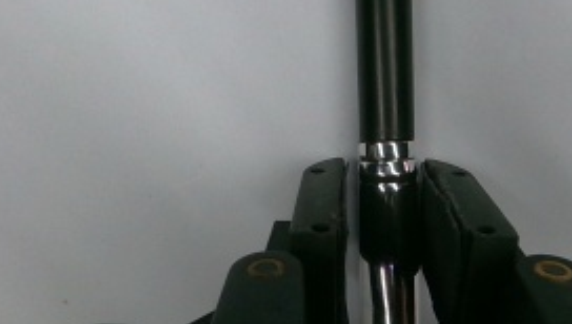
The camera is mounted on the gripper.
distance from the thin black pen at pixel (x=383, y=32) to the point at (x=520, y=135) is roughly 45 millimetres
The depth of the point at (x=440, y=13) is 101 millimetres.
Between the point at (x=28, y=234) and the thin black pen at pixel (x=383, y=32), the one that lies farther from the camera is the point at (x=28, y=234).
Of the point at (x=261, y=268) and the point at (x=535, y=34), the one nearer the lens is the point at (x=261, y=268).
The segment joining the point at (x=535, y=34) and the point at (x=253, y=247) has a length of 82 millimetres.
